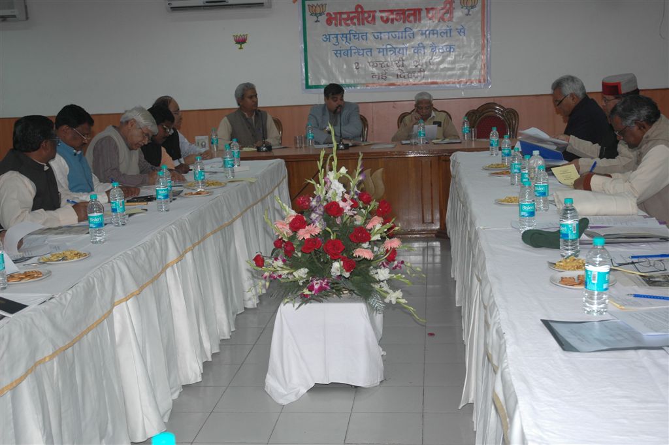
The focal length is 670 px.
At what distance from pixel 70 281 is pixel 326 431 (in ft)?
3.86

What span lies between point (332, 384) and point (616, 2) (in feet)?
21.4

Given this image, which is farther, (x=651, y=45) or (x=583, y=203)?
(x=651, y=45)

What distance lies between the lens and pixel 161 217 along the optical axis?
11.0 ft

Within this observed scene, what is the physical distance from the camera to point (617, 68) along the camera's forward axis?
25.8 feet

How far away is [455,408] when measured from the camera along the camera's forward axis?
2883 mm

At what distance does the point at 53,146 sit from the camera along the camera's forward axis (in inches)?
130

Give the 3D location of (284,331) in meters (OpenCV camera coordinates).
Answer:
(-0.22, 0.49, 2.99)

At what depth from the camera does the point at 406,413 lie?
2844 millimetres

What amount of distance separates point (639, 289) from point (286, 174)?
4.42 metres

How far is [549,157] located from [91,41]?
6116mm

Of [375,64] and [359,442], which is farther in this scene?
[375,64]

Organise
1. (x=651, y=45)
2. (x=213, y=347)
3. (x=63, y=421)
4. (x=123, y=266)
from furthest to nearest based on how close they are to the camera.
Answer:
1. (x=651, y=45)
2. (x=213, y=347)
3. (x=123, y=266)
4. (x=63, y=421)

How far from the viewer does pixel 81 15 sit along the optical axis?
836 cm

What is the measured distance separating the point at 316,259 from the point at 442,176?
132 inches

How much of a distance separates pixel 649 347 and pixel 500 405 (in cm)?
38

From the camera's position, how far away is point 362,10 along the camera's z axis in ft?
26.3

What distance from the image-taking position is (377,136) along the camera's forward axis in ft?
27.3

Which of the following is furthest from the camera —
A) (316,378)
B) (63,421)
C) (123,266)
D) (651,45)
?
(651,45)

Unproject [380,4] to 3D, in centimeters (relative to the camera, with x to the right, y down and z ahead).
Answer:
(55, -259, 797)

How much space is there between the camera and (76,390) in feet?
7.20

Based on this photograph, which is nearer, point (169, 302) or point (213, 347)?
point (169, 302)

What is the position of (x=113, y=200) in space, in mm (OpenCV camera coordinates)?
(-1052, -103, 3191)
